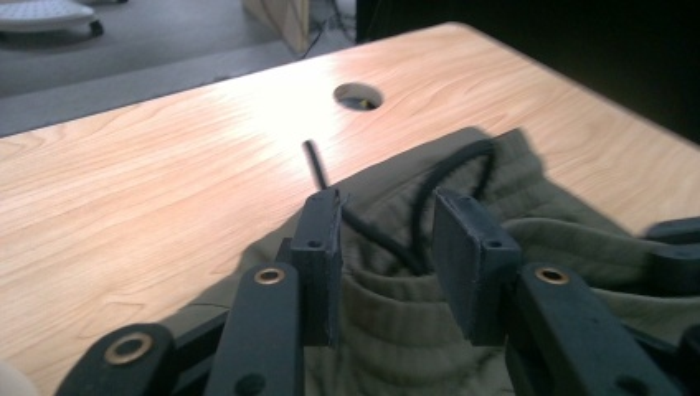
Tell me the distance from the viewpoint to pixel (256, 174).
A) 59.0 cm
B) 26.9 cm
B) 26.9 cm

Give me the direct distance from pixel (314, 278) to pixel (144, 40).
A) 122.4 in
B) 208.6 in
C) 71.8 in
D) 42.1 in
C) 71.8 in

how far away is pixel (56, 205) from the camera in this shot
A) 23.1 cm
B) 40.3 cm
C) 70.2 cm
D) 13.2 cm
A) 23.1 cm

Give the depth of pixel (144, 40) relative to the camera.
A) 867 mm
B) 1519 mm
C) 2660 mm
B) 1519 mm

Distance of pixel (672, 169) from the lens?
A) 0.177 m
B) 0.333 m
B) 0.333 m

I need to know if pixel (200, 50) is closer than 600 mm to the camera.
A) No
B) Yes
A) No

